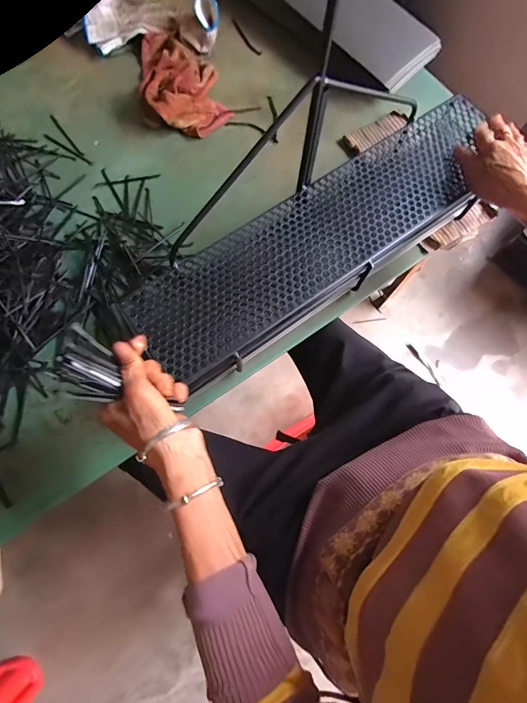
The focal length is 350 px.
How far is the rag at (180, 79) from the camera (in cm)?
62.1
